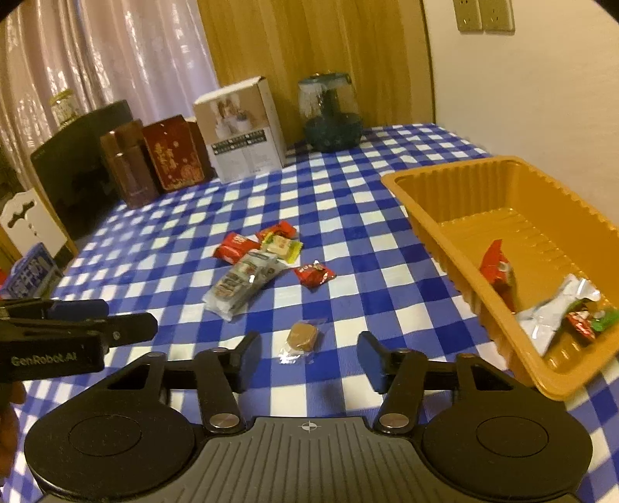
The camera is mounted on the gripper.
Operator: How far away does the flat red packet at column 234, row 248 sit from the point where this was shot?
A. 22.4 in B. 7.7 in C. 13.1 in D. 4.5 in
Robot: C
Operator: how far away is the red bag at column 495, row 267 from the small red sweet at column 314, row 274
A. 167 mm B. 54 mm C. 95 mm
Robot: A
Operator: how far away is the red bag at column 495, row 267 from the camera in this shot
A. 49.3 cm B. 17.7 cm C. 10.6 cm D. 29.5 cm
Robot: B
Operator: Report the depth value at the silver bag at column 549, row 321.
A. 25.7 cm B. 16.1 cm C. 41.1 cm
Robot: B
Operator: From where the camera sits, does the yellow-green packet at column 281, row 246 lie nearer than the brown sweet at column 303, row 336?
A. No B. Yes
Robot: A
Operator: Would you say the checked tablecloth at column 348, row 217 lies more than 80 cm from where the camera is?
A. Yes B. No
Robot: B
